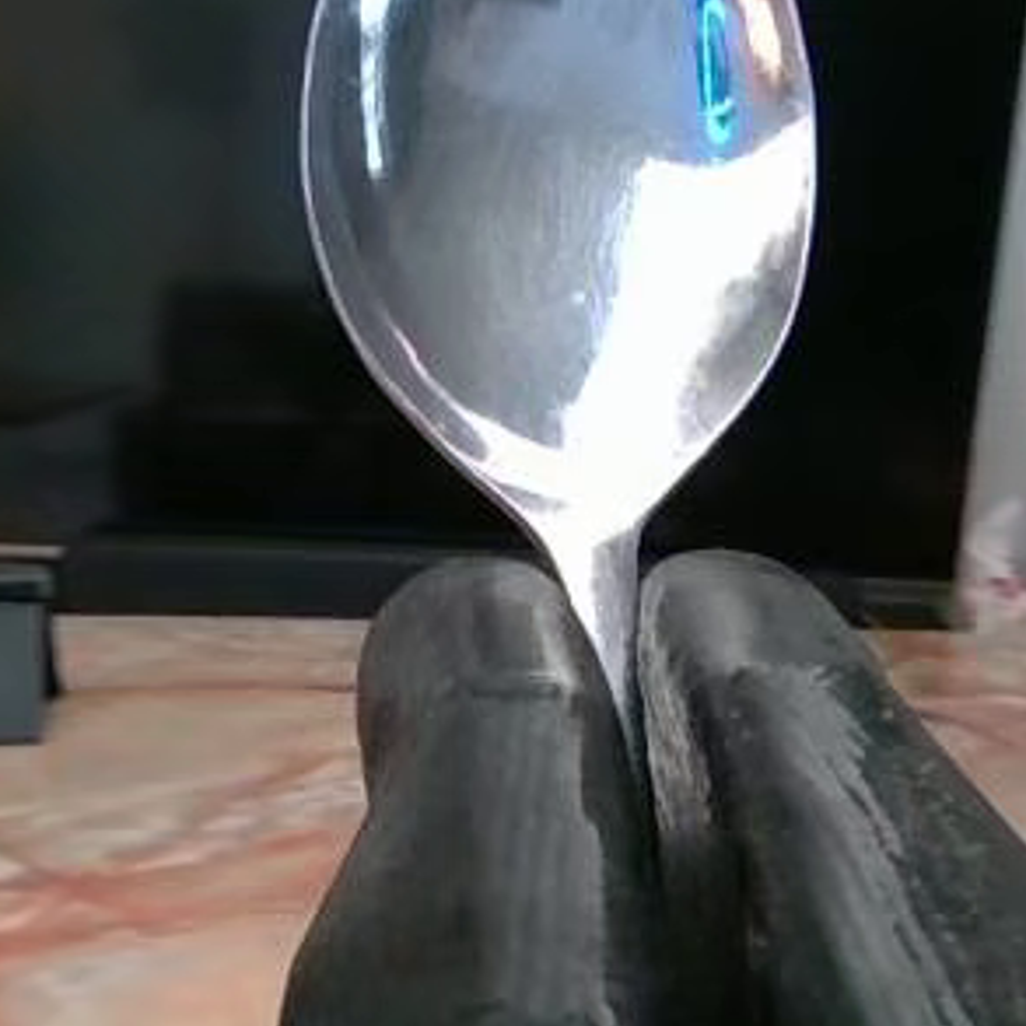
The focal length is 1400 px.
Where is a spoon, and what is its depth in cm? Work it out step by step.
Location: (562, 92)
Endpoints: (334, 297), (796, 297)
Apparent size = 796 - 334 = 462 px
Actual size: about 3.7 cm
Distance = focal length * actual size / apparent size = 1400 * 3.7 / 462 = 11.2 cm
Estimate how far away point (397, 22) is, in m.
0.108
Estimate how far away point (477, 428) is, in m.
0.107
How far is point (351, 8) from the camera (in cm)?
11.1
